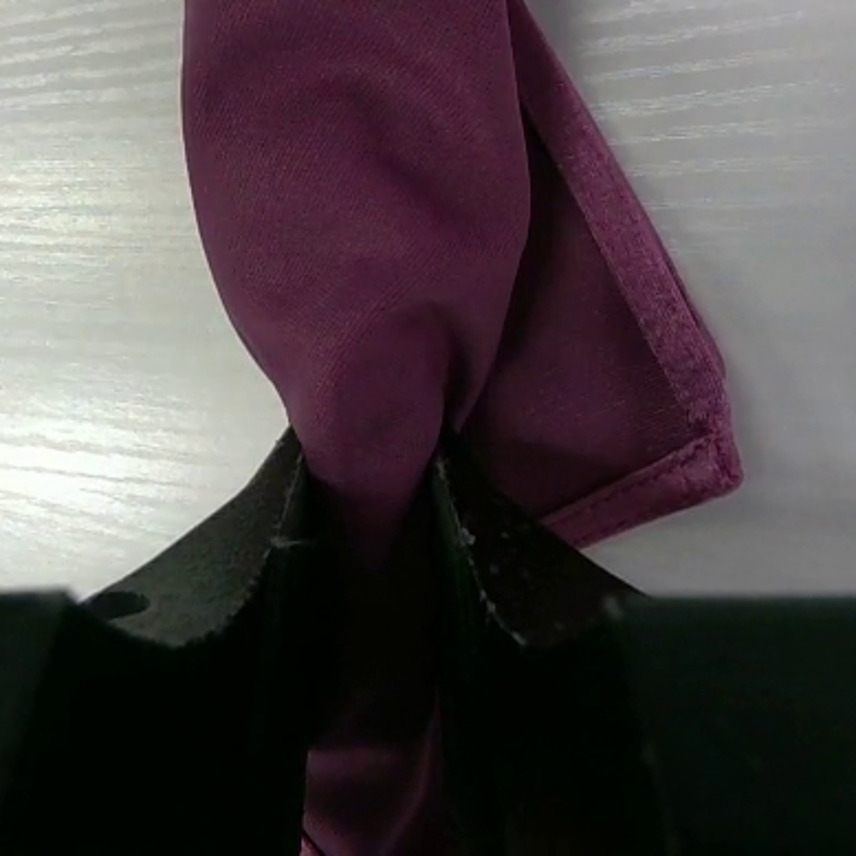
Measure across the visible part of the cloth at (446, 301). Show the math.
Real size ≈ 6.2 cm
Endpoints: (243, 338), (670, 262)
Size in the image = sqrt((670 - 243)^2 + (338 - 262)^2) = 434 px
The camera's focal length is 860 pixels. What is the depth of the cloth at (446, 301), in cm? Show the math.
Distance = focal length * real size / size in the image = 860 * 6.2 / 434 = 12.3 cm
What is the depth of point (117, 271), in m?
0.17
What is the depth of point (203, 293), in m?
0.16
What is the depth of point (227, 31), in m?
0.11
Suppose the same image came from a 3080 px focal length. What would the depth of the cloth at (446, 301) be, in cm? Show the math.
Distance = focal length * real size / size in the image = 3080 * 6.2 / 434 = 44.0 cm
